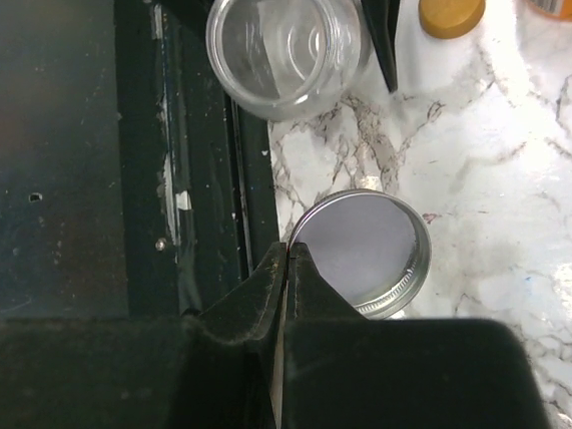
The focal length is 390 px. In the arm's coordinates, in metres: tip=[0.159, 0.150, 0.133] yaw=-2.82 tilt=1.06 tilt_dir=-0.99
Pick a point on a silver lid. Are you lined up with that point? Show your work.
Silver lid: at (367, 239)
Going straight down, the gripper lands at: (374, 252)
Offset right in the image ≈ 0.027 m
Offset up in the image ≈ 0.005 m
Image right, in the arm's axes = (cos(yaw), sin(yaw)) = (cos(-2.82), sin(-2.82)) = (-0.949, -0.316)
Image up, in the arm's axes = (-sin(yaw), cos(yaw)) = (0.316, -0.949)
Move = offset right × image right + offset up × image up = 0.027 × (-0.949, -0.316) + 0.005 × (0.316, -0.949) = (-0.024, -0.013) m
Target = tip + move = (0.159, 0.150) + (-0.024, -0.013) = (0.135, 0.137) m
Distance to move = √((-0.024)² + (-0.013)²) = 0.027 m
Lined up (within 0.02 m)? 0.027 ≥ 0.02, so no
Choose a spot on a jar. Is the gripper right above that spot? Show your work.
Jar: at (289, 38)
Going straight down, the gripper lands at: (374, 252)
Offset right in the image ≈ -0.010 m
Offset up in the image ≈ 0.099 m
Image right, in the arm's axes = (cos(yaw), sin(yaw)) = (cos(-2.82), sin(-2.82)) = (-0.949, -0.316)
Image up, in the arm's axes = (-sin(yaw), cos(yaw)) = (0.316, -0.949)
Move = offset right × image right + offset up × image up = -0.010 × (-0.949, -0.316) + 0.099 × (0.316, -0.949) = (0.041, -0.091) m
Target = tip + move = (0.159, 0.150) + (0.041, -0.091) = (0.200, 0.059) m
Distance to move = √(0.041² + (-0.091)²) = 0.100 m
Lined up (within 0.02 m)? 0.100 ≥ 0.02, so no
